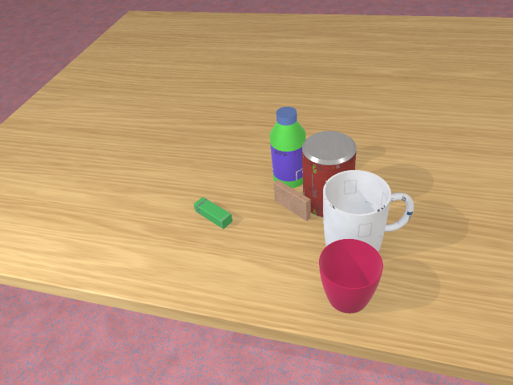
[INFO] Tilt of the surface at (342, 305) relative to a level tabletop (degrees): 78
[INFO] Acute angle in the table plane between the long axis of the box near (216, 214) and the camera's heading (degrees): 43
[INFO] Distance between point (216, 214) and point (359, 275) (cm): 22.6
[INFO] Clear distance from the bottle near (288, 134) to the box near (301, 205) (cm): 2.5
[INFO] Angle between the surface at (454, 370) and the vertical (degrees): 0
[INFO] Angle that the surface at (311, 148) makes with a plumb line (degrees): 89
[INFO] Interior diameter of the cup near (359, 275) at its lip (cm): 7.0
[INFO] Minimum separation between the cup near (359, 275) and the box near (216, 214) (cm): 17.4
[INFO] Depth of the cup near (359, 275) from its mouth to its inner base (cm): 6.3
